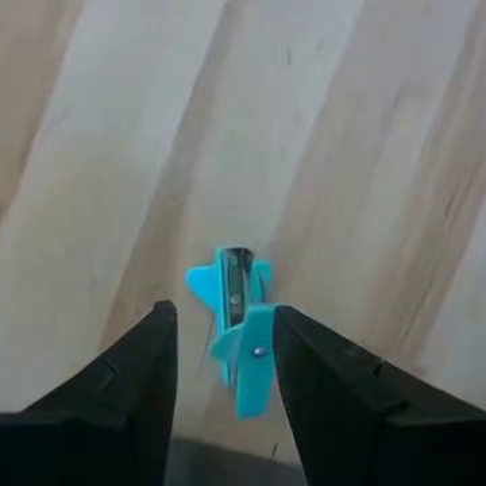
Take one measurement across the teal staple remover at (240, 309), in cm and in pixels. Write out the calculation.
Actual size ≈ 5.3 cm
Edge pixels: (220, 247), (269, 399)
Apparent size = √((269 - 220)² + (399 - 247)²) = 160 px
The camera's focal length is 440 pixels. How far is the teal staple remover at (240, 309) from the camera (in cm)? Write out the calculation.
Distance = focal length × actual size / apparent size = 440 × 5.3 / 160 = 14.6 cm
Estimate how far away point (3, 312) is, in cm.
14.9
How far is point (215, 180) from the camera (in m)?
0.16
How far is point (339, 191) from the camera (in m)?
0.16
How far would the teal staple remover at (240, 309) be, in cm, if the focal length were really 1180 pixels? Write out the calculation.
Distance = focal length × actual size / apparent size = 1180 × 5.3 / 160 = 39.1 cm
